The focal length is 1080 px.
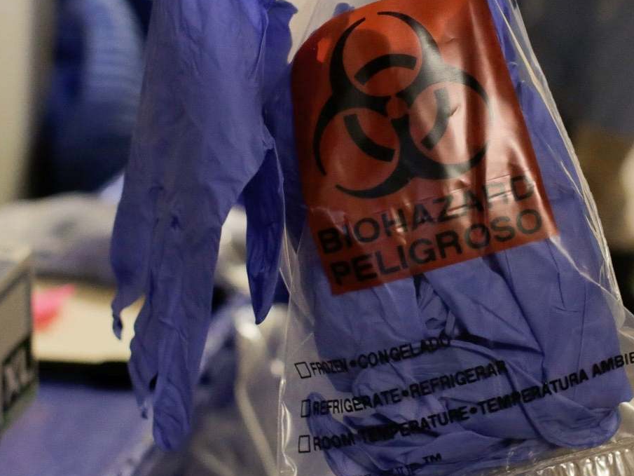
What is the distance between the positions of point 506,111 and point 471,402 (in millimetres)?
125

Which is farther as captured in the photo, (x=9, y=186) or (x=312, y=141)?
(x=9, y=186)

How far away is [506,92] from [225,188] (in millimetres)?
137

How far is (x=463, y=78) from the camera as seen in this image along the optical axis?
0.47 metres

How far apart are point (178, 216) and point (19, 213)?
73 centimetres

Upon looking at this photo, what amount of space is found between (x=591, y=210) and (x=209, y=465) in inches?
19.3

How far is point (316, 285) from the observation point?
0.48 metres

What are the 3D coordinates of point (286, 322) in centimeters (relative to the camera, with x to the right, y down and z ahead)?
(-1, 4, 50)

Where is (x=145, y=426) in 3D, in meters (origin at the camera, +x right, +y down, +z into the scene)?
(-0.12, 0.13, 0.79)

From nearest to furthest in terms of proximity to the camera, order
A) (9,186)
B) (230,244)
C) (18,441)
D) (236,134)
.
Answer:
(236,134)
(18,441)
(230,244)
(9,186)

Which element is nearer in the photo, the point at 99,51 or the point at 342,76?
the point at 342,76

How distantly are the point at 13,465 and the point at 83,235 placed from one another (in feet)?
1.13

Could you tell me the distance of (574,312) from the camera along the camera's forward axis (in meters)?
0.46

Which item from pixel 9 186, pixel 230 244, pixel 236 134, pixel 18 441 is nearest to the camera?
pixel 236 134

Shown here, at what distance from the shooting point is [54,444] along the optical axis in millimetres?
772

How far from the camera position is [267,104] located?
47 cm

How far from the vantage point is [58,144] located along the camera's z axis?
138 centimetres

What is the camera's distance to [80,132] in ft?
4.48

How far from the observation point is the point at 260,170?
463mm

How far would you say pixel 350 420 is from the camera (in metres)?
0.48

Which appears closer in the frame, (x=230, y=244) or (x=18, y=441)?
(x=18, y=441)

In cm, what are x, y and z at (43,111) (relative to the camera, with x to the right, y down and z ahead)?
(-36, -17, 141)
